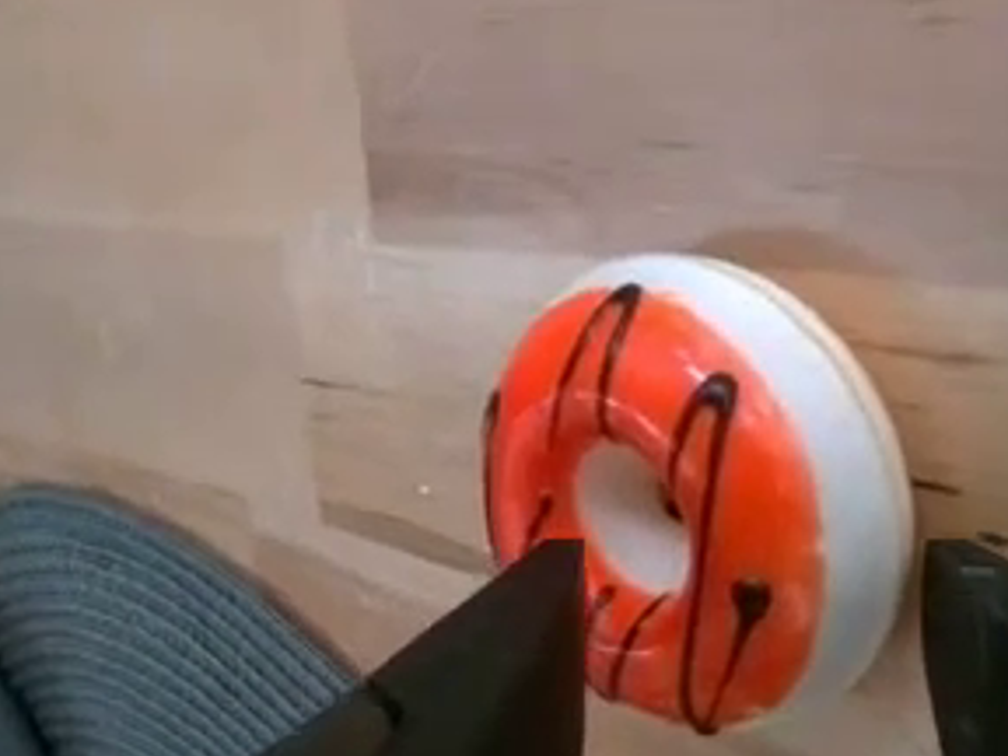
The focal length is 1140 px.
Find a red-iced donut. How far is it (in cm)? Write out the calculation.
Position in the image: (694, 488)
Opposite edges: (555, 300), (843, 683)
Apparent size = sqrt((843 - 555)**2 + (683 - 300)**2) = 479 px
True size ~ 4.9 cm
Distance from the camera = focal length * true size / apparent size = 1140 * 4.9 / 479 = 11.7 cm
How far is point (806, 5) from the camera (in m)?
0.118
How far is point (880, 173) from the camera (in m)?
0.117
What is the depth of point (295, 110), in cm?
17.0
